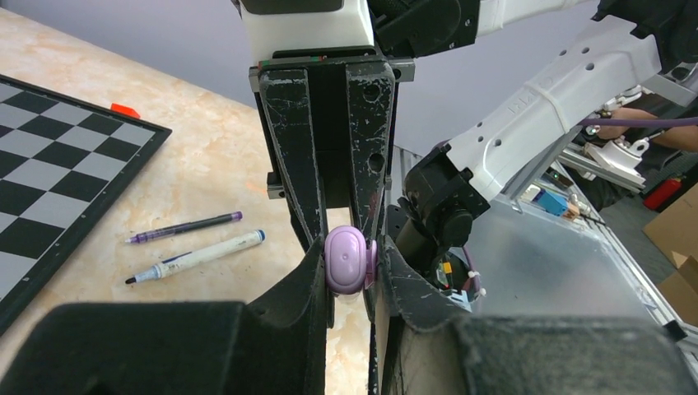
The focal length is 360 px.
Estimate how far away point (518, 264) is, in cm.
56.9
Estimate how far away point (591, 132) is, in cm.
119.6
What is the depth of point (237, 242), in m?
0.37
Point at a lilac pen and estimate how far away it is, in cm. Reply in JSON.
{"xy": [183, 228], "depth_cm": 36.9}
